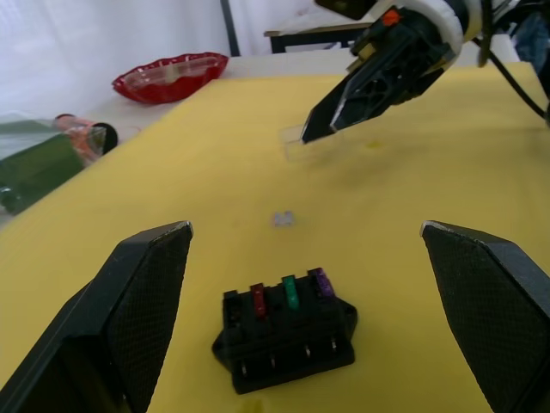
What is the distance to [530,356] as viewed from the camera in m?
0.06

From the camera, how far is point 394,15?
0.24 m

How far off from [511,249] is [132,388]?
8.2cm

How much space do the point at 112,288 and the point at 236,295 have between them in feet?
0.43

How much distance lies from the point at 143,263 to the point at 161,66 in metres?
0.75

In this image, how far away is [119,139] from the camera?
0.55 metres

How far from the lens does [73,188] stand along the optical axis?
0.41m

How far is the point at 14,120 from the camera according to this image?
19.27 inches

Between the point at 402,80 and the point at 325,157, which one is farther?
the point at 325,157

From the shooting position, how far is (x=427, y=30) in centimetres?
23.6

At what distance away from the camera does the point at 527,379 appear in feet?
0.20

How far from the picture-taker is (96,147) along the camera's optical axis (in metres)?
0.50

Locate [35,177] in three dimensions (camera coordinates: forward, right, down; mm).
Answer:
(417, -296, -34)

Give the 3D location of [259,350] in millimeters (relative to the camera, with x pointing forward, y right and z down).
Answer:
(166, -8, 71)

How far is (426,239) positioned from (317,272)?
9.2cm

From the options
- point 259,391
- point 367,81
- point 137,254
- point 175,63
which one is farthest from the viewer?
point 175,63

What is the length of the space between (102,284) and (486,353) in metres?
0.08

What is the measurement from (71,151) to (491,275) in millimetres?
498

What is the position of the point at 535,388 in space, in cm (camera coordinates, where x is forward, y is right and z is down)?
(6.1, 4.7, 3.3)

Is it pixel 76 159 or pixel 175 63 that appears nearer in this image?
pixel 76 159

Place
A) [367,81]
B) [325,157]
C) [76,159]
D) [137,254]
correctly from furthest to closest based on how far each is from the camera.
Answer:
[76,159] → [325,157] → [367,81] → [137,254]

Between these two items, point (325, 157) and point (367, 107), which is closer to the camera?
point (367, 107)

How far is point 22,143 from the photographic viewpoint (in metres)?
0.42
